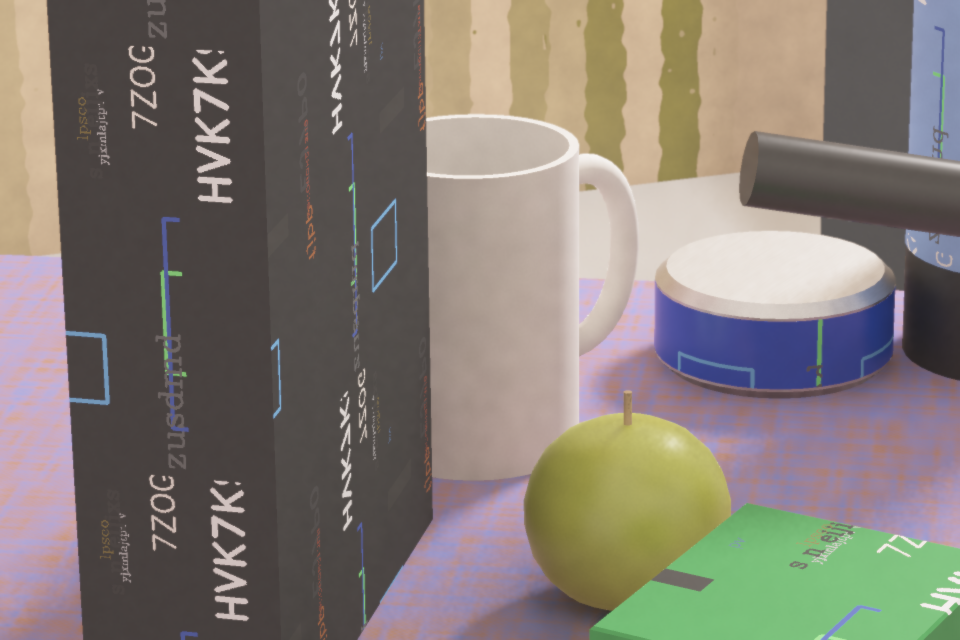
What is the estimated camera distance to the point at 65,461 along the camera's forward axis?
1.114 meters

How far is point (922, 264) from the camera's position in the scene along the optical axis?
1175 millimetres

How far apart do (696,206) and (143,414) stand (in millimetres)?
3194

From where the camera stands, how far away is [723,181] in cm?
415.1

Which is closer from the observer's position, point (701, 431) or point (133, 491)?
point (133, 491)

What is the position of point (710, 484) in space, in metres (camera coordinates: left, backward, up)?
(-0.068, -0.982, -0.048)

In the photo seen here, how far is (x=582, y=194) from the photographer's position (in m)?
4.109

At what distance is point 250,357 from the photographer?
877 mm

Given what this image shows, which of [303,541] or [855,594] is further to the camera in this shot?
[303,541]

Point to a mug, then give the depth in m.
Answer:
(513, 287), 1.075 m

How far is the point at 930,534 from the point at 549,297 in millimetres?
144

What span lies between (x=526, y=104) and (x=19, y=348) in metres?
2.865

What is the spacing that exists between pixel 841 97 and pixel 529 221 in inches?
101.18

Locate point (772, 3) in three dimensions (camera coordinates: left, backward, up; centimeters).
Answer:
(-36.0, -412.1, 39.0)

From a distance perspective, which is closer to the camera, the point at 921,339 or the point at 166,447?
the point at 166,447

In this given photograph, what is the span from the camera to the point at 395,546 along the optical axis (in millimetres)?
1020

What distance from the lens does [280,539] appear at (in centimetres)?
89.6

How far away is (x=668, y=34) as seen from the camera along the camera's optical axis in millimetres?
4088
